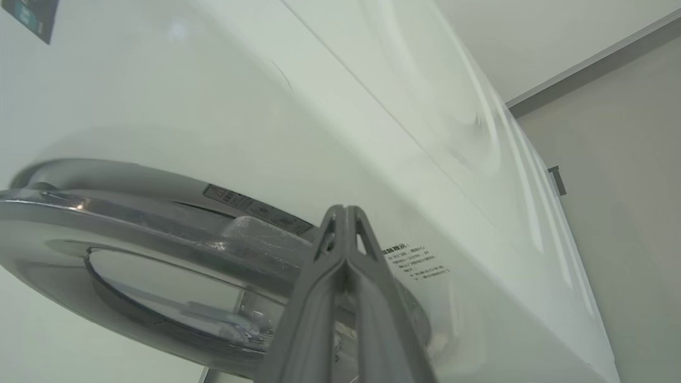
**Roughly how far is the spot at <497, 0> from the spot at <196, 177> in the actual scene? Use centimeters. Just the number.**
67.5

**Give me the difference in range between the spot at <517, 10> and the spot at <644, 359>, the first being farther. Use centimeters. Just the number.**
19.3

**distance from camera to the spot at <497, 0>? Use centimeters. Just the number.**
59.4

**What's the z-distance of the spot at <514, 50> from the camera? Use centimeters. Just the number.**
65.8

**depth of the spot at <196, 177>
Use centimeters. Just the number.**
17.2

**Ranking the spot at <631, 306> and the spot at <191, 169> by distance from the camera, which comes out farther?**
spot at <631, 306>

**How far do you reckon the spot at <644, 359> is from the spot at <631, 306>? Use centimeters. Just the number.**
7.4

